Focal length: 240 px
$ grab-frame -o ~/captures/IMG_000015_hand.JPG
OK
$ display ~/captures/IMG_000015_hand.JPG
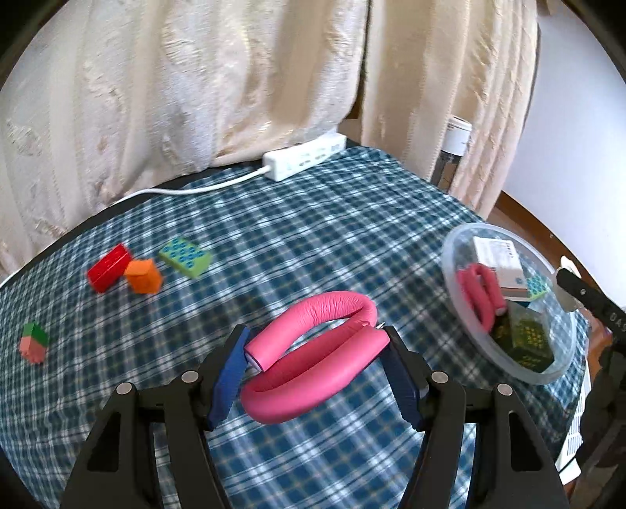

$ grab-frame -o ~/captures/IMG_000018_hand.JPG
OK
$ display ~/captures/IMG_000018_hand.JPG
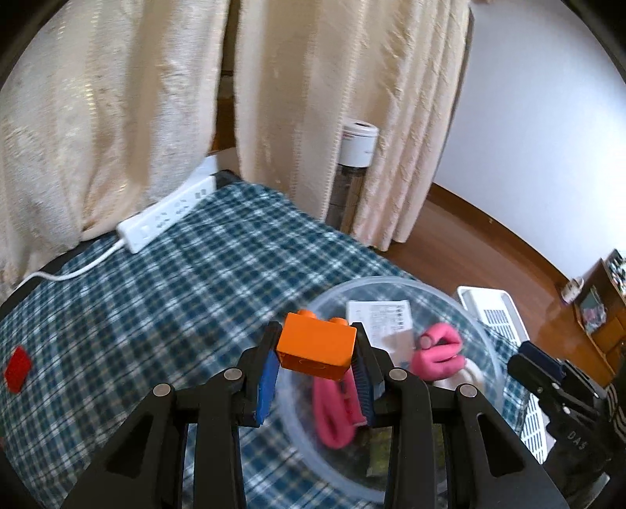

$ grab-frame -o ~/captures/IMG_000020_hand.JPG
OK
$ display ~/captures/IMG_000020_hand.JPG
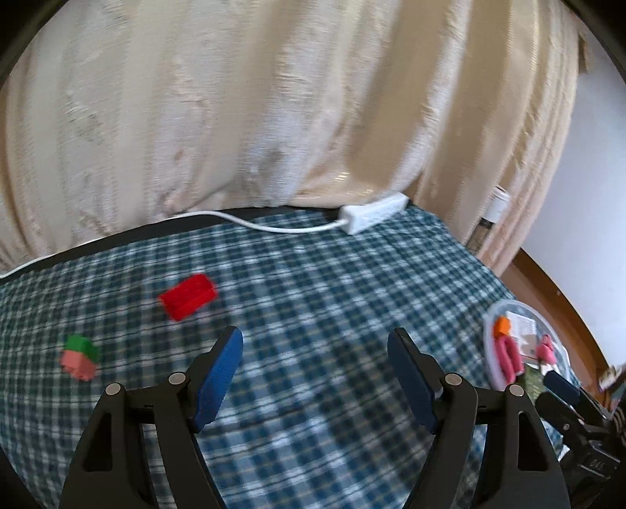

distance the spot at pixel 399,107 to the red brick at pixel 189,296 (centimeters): 41.7
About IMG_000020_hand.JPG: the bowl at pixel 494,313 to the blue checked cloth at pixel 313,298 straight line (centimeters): 26.5
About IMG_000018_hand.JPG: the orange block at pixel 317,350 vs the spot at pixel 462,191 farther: spot at pixel 462,191
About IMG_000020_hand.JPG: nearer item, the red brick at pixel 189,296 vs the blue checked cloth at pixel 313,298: red brick
